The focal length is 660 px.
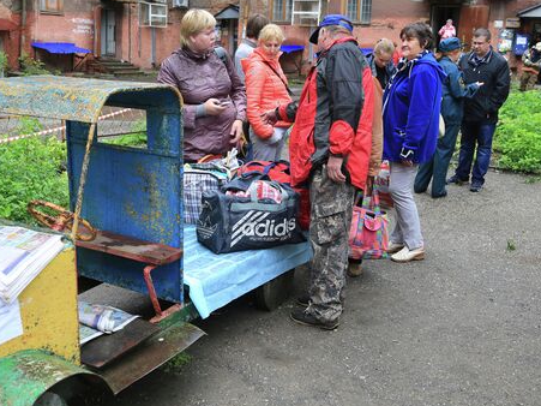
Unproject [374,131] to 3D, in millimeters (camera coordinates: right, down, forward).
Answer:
(763, -523, 4868)

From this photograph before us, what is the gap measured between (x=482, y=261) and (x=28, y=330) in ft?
14.6

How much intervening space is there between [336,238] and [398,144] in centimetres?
156

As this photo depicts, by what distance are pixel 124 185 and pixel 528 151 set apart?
7.55 meters

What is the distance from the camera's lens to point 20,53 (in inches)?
886

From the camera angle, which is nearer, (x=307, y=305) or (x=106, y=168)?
(x=106, y=168)

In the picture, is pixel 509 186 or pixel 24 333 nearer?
pixel 24 333

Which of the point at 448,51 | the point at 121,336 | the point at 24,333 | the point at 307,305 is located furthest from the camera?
the point at 448,51

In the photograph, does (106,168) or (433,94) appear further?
(433,94)

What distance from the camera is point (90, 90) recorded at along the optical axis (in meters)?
3.22

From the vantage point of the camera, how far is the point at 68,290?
304 centimetres

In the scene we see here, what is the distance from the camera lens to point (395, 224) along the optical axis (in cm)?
668

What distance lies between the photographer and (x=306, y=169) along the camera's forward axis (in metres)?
4.40

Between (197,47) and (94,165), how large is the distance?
4.25ft

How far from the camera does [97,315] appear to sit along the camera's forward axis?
356 centimetres

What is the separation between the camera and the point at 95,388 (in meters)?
3.63

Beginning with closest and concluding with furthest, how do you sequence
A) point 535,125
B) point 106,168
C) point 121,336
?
1. point 121,336
2. point 106,168
3. point 535,125

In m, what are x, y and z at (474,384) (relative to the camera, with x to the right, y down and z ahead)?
(1.22, 1.09, 3.96)

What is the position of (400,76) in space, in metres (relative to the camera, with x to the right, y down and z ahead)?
(1.12, -1.10, 5.78)

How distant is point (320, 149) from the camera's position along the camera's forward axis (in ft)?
14.0

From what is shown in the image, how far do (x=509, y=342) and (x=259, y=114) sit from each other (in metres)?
2.70

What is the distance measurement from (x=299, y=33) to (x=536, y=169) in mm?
18161

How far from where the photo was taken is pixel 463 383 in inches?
156
